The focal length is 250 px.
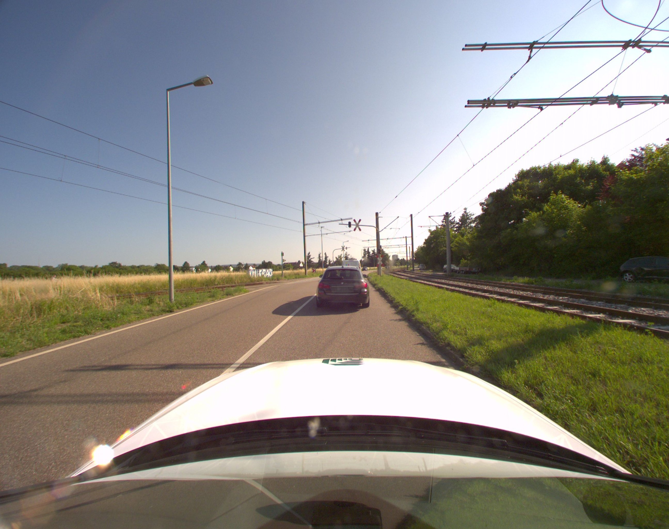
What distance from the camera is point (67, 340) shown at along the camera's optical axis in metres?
5.23

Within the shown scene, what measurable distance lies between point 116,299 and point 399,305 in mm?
9508

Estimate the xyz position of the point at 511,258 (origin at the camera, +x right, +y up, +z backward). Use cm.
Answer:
(1840, 52, -2674)

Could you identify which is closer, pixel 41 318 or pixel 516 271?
pixel 41 318

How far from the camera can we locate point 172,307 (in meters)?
8.33

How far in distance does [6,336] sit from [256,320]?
4832 millimetres

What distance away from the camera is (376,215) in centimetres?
2946

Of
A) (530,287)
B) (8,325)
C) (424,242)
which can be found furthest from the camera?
(424,242)

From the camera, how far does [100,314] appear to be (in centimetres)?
647

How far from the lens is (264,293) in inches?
537

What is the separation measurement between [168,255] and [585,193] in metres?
35.4

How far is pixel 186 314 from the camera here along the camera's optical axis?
7.88 metres

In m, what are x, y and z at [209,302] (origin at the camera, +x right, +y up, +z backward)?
(-5.37, -1.60, -10.38)

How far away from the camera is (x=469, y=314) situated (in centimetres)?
558

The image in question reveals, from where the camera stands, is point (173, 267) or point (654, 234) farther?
point (654, 234)

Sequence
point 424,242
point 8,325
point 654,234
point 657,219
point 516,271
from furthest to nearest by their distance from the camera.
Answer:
1. point 424,242
2. point 516,271
3. point 657,219
4. point 654,234
5. point 8,325

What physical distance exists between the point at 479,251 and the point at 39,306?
36841mm

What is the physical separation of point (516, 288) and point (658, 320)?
24.7 feet

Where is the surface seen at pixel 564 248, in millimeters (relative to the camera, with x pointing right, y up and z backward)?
(17753, 1107, -19690)

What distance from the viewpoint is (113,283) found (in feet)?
50.3

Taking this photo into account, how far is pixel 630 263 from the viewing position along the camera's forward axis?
14.2m

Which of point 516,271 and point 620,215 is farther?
point 516,271

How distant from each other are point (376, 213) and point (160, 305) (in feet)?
79.8
